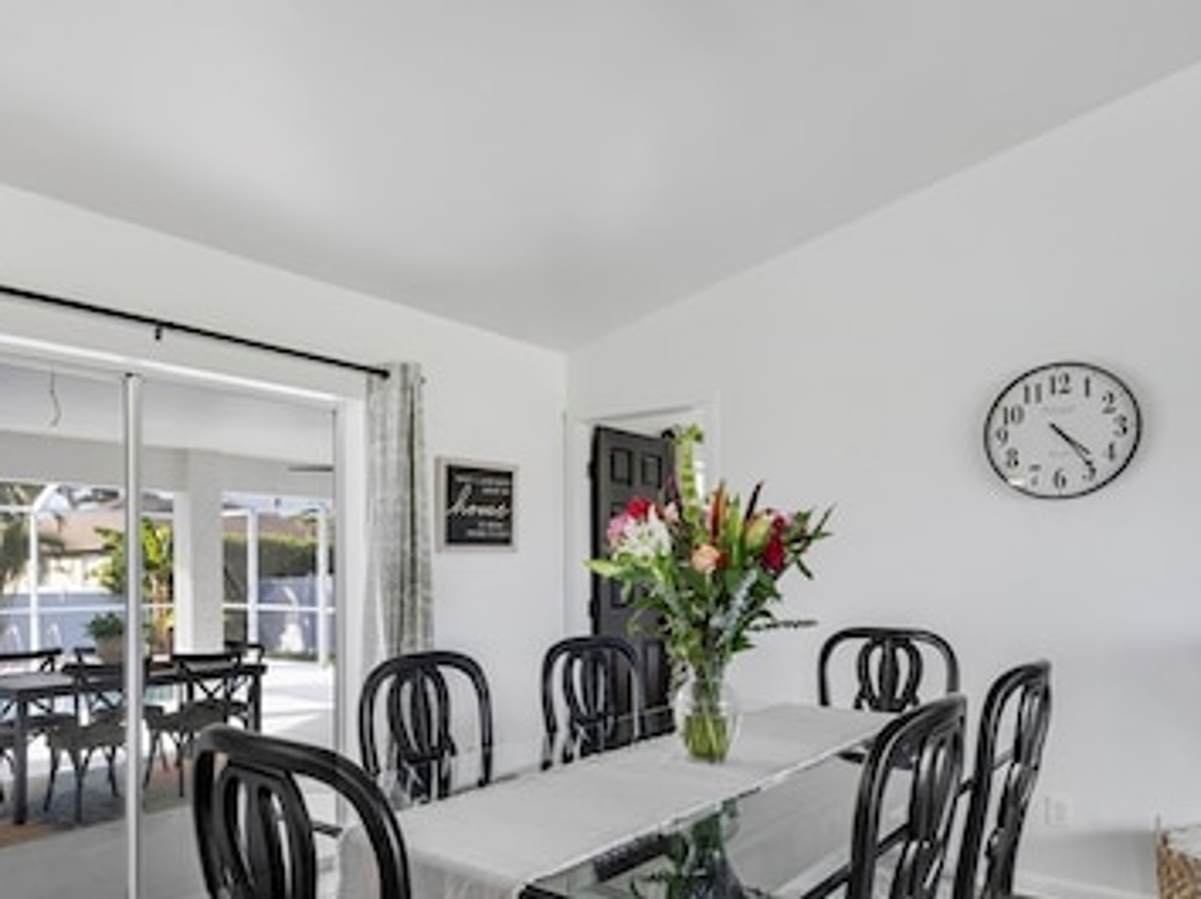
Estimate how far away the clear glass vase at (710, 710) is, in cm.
237.1
